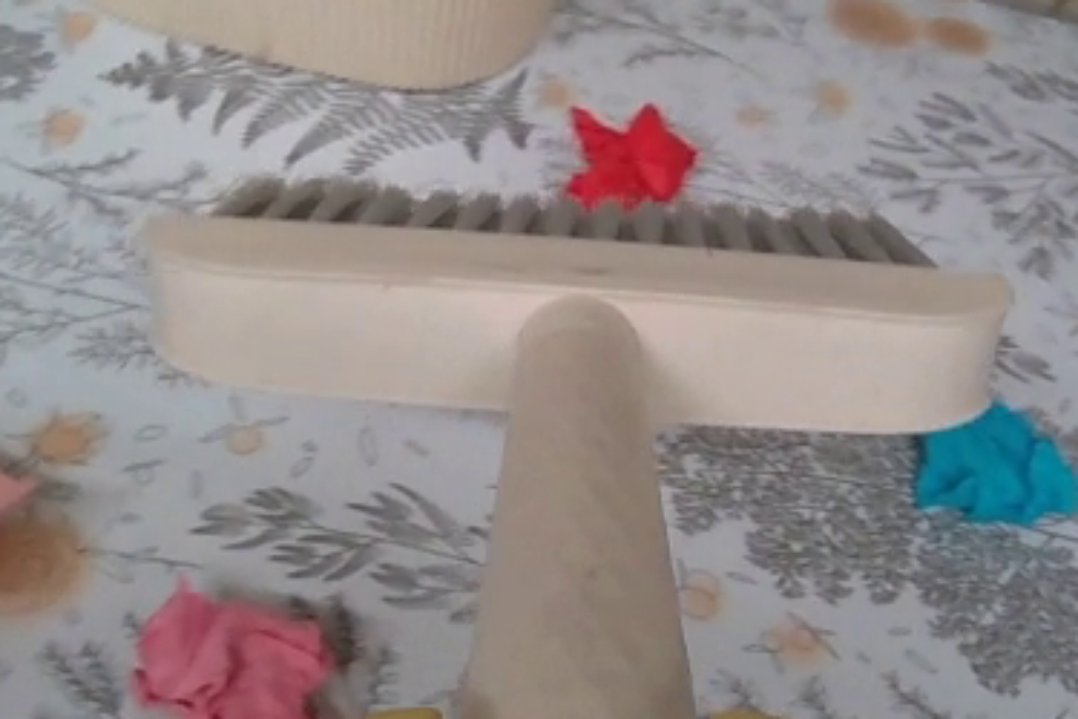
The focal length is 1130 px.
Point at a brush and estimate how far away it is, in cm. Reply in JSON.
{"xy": [564, 320], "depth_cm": 17.9}
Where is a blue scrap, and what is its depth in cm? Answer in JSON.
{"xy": [996, 470], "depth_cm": 32.8}
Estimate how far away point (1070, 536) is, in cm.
34.0
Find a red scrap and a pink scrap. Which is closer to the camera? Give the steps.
Red scrap: pixel (633, 159), depth ≈ 39.4 cm
Pink scrap: pixel (228, 674), depth ≈ 25.0 cm
Compare the depths: 25.0 < 39.4
Closer to the camera: pink scrap
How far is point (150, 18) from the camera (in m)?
0.42
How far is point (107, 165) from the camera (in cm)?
38.0
